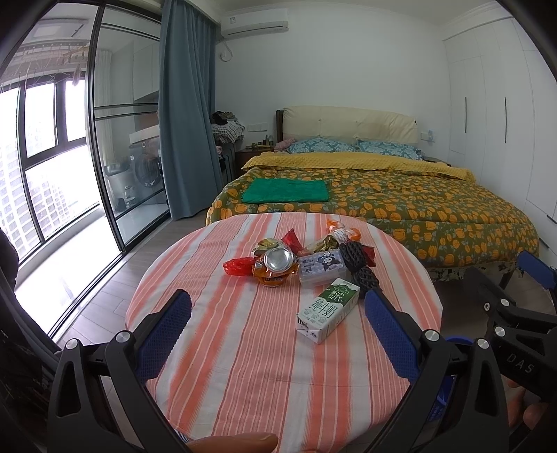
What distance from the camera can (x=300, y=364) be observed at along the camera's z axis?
26.3 cm

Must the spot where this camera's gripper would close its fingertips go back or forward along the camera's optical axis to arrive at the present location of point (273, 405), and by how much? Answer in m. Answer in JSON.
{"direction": "forward", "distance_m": 0.078}

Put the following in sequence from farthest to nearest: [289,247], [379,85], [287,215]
1. [379,85]
2. [287,215]
3. [289,247]

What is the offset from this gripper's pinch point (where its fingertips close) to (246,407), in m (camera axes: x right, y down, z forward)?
(-0.040, 0.188, 0.073)

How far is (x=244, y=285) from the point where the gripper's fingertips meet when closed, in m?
0.308

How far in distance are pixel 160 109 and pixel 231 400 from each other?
1985 mm

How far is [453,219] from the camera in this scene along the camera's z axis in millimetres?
652

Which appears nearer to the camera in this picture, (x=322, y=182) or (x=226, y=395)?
(x=226, y=395)

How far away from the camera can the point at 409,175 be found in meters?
1.217

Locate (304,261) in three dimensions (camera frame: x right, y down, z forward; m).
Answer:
(0.053, 0.055, 0.420)

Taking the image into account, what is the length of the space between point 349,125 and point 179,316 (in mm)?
2552

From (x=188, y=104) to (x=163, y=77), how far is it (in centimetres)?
38.7

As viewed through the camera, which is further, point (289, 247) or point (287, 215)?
point (287, 215)

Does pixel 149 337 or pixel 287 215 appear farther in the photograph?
pixel 287 215

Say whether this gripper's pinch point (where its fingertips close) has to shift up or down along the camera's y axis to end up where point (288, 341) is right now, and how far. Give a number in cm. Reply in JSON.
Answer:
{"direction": "down", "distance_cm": 13.2}

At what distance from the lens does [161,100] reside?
1.365 m

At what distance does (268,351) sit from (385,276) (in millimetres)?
294

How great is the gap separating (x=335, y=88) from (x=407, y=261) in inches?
97.28

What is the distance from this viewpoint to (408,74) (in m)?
1.743

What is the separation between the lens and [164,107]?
1404mm

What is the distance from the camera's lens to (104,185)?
3.807 feet

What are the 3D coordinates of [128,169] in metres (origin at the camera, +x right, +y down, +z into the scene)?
(-1.985, -0.855, 2.250)

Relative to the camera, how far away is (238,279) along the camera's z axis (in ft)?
1.443

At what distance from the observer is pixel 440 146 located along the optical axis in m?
2.099

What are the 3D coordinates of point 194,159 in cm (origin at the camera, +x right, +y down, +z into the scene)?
(-78.4, -69.4, 181.8)

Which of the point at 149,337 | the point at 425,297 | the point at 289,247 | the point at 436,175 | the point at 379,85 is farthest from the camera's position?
the point at 379,85

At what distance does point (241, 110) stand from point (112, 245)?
7.143 ft
